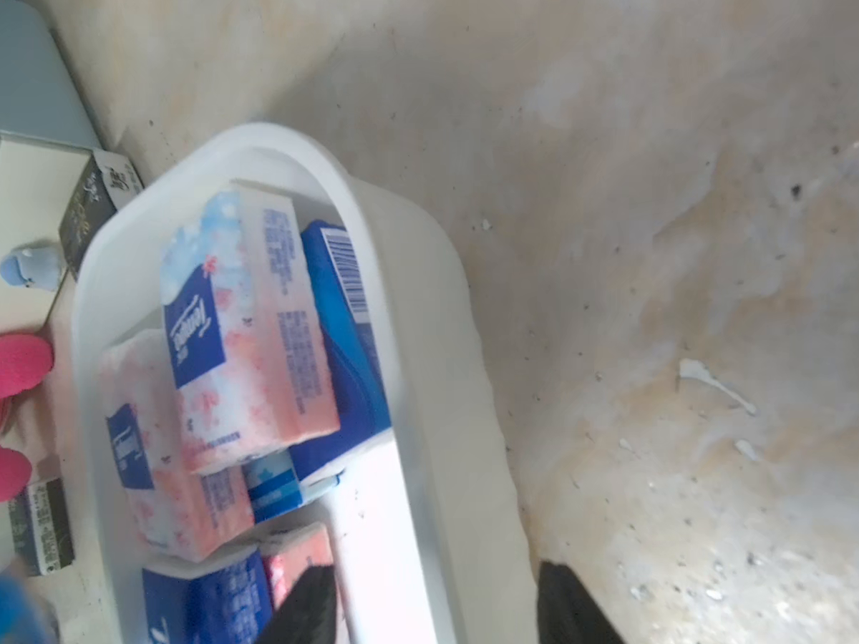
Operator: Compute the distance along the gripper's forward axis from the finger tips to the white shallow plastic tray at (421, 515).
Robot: ~0.011 meters.
